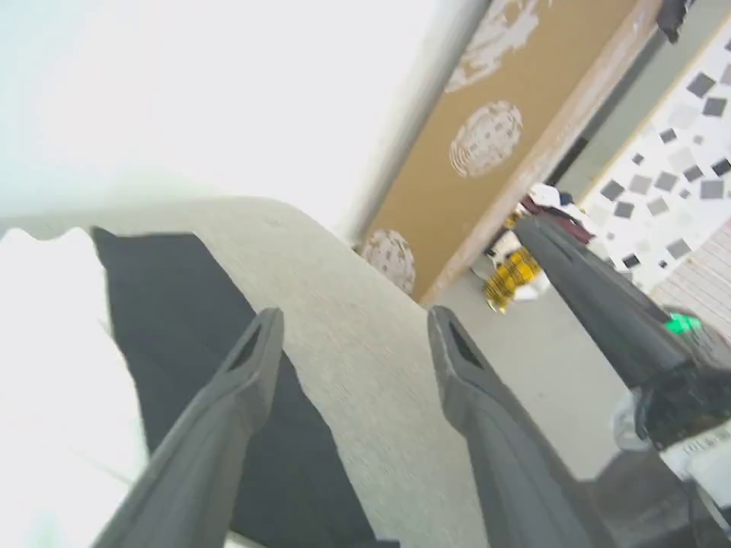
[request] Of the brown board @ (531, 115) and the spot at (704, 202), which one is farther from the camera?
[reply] spot at (704, 202)
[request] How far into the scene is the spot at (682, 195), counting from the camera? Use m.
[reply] 1.251
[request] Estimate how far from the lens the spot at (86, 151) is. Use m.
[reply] 0.453
